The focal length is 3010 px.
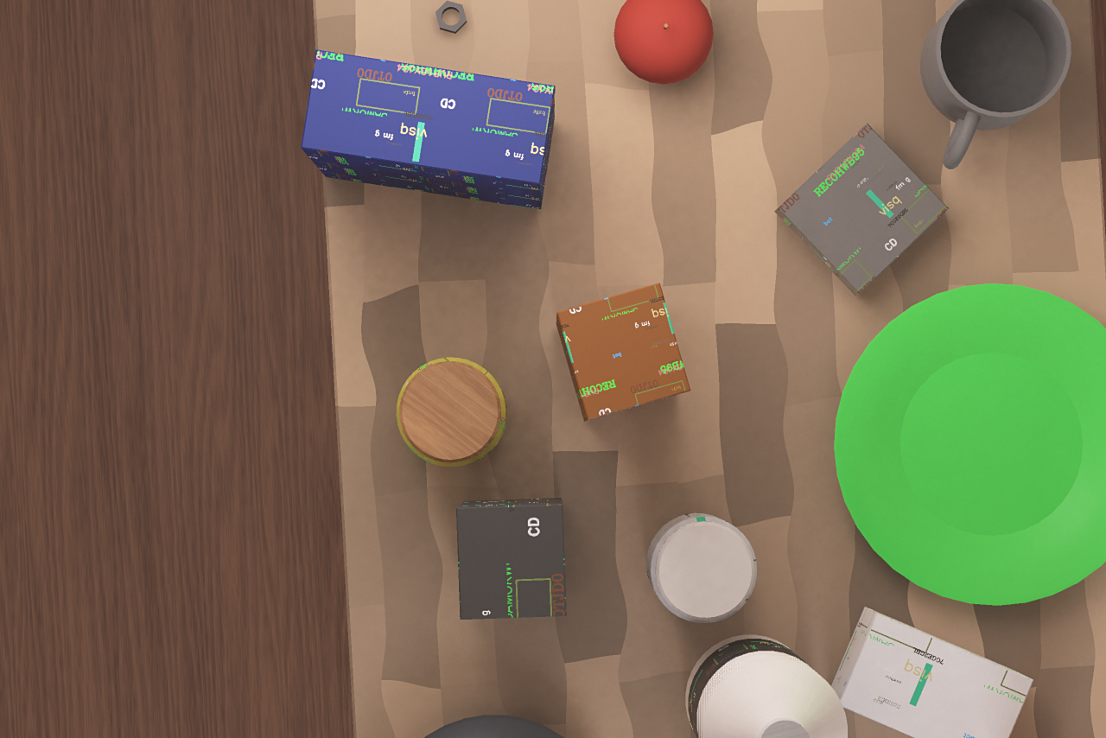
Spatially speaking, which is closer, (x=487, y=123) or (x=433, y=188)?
(x=487, y=123)

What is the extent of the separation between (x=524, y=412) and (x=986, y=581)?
1.097 ft

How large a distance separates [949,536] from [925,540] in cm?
1.7

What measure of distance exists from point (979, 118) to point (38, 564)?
3.531 feet

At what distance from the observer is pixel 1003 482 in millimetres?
2052

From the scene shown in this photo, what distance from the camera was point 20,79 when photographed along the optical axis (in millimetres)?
2699

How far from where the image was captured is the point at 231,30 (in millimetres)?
2701

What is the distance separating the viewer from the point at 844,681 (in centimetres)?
199.3

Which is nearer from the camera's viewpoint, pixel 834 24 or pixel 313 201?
pixel 834 24

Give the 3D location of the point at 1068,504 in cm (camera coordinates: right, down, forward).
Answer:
(35.2, 9.2, 205.0)

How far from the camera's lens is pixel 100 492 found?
2.691 m

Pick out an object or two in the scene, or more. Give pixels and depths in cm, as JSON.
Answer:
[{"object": "mug", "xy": [993, 65], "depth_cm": 205.9}]

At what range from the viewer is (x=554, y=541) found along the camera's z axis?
6.119 feet

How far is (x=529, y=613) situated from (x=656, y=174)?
0.356 metres

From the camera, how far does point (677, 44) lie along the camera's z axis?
2002 mm

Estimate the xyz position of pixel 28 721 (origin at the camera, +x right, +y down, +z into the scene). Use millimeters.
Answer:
(-468, 315, 2687)

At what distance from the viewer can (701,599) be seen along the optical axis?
193.6 centimetres

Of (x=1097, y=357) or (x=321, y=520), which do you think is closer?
(x=1097, y=357)
